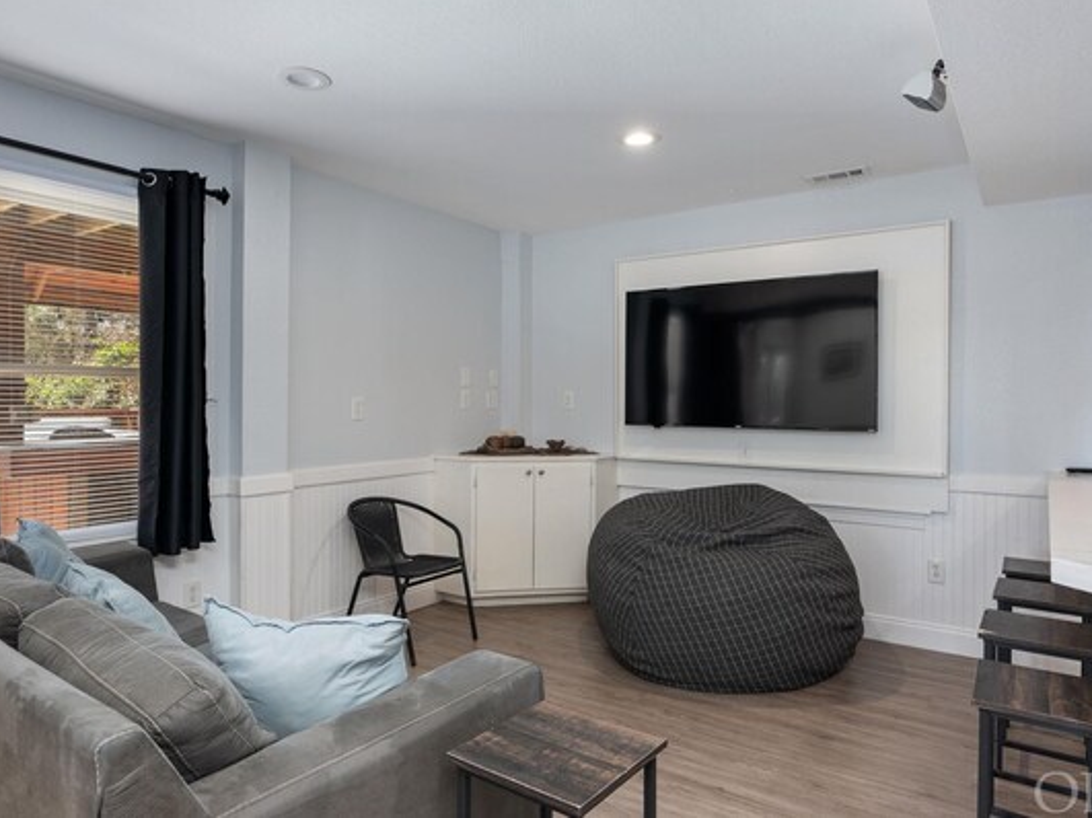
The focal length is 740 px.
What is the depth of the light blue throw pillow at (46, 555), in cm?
217.8
